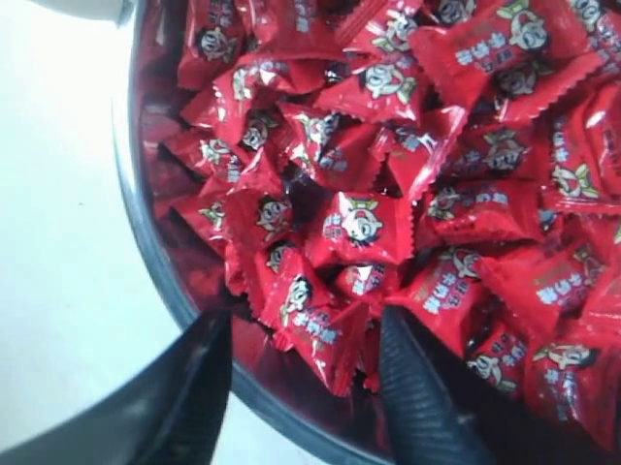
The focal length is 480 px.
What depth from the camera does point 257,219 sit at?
0.16 meters

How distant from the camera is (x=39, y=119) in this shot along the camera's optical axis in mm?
237

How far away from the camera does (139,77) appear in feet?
0.57

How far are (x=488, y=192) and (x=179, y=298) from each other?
106 mm

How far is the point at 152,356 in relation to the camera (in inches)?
8.44

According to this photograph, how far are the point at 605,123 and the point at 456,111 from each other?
0.04 meters

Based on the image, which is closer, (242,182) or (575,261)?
(575,261)

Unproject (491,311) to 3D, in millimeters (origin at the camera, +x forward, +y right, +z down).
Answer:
(154, 58, 32)

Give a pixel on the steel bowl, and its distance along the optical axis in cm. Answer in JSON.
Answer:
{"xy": [147, 233], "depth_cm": 16.8}

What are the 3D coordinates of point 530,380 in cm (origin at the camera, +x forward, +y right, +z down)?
(13.6, 6.2, 4.8)

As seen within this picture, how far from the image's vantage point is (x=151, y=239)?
168 millimetres

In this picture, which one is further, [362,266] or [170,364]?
[362,266]

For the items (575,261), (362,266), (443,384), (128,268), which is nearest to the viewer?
(443,384)

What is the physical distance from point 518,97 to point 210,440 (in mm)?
119

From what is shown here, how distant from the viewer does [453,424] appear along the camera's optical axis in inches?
2.70

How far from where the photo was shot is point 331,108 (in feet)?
0.42

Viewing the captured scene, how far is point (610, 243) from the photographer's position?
0.448 feet

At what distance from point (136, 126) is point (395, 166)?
0.10 metres
